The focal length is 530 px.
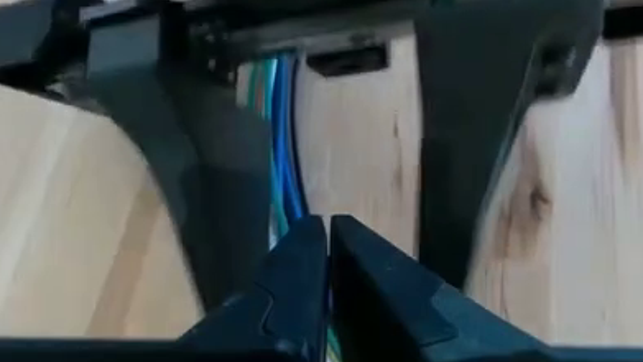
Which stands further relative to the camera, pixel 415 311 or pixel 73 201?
pixel 73 201

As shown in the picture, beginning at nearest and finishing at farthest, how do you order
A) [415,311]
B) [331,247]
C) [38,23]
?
[415,311] < [331,247] < [38,23]

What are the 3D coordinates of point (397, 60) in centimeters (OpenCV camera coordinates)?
(2.9, -4.7, 20.6)

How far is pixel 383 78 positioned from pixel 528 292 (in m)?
0.089

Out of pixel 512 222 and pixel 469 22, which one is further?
pixel 512 222

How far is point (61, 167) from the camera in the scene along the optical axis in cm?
19.2

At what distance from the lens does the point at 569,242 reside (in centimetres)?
18.2

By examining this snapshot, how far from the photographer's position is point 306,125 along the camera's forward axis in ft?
0.645

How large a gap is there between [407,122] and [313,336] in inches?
5.71

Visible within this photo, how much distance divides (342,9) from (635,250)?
0.430ft

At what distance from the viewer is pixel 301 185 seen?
189 millimetres

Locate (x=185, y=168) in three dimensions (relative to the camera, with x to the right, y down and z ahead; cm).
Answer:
(-3.2, -0.3, 12.1)

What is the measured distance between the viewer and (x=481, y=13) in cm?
9.6

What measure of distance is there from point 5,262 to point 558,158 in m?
0.197

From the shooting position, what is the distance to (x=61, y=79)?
0.130m

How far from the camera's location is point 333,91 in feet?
0.660

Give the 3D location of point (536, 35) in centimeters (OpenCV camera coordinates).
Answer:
(3.8, -2.6, 9.5)

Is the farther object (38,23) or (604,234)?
(604,234)

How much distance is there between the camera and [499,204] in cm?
18.6

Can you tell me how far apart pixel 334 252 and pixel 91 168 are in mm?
134

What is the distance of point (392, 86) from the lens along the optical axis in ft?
0.662

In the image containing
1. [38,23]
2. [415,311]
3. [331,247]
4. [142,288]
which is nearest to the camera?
[415,311]

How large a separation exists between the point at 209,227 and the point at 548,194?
0.122m
